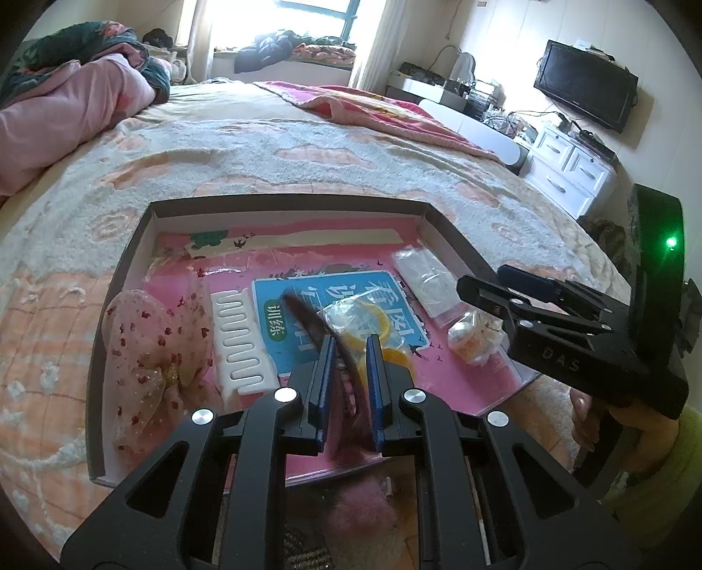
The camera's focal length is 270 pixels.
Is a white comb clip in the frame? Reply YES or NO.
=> YES
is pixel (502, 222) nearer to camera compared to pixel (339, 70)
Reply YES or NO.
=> YES
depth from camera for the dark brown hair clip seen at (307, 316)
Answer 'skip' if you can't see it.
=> The depth at the dark brown hair clip seen at (307, 316) is 0.178 m.
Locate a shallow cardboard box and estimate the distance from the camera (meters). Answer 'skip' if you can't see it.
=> (145, 246), 0.178 m
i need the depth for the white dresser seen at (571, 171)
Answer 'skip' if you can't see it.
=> The distance between the lens and the white dresser seen at (571, 171) is 1.081 m.
